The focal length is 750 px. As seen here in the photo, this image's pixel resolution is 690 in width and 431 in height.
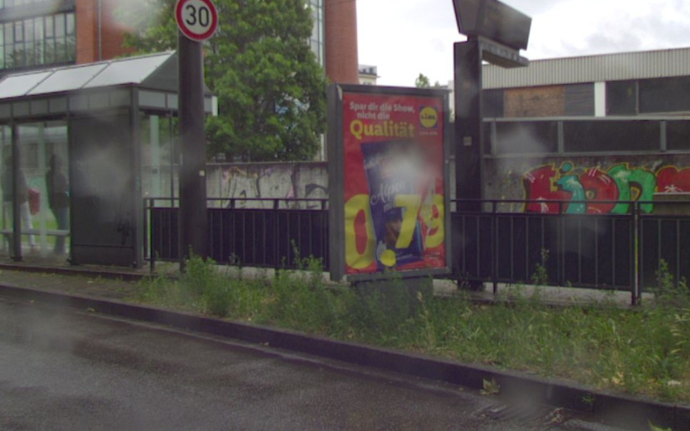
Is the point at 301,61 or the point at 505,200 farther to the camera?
the point at 301,61

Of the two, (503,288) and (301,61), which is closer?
(503,288)

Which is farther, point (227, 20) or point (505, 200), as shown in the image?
point (227, 20)

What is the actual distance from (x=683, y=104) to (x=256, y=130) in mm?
19519

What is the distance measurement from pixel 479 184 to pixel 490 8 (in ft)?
6.34

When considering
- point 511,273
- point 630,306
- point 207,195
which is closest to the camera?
point 630,306

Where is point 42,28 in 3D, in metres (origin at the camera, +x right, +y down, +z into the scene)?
(-16.22, -9.74, 39.93)

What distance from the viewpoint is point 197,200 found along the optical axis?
22453 millimetres

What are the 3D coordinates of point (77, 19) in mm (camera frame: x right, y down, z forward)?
(-13627, -9759, 37926)

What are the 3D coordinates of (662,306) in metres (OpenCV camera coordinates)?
(2.95, 0.82, 6.96)

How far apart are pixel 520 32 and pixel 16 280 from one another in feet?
25.9

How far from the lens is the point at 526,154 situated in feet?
56.7

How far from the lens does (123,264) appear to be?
1070 centimetres

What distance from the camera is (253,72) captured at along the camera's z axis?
103ft

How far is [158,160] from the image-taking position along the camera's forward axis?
1094 cm

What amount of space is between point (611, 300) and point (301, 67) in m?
27.0

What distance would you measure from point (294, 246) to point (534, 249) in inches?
117

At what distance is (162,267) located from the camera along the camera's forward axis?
8.98 metres

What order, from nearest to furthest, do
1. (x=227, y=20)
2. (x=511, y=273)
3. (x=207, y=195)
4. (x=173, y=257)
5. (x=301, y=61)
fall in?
(x=511, y=273) → (x=227, y=20) → (x=173, y=257) → (x=207, y=195) → (x=301, y=61)

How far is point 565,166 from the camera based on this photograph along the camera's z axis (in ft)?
55.3

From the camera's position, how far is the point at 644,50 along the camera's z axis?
865 inches

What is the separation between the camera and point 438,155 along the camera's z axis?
756 cm

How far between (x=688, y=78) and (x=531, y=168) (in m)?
7.84
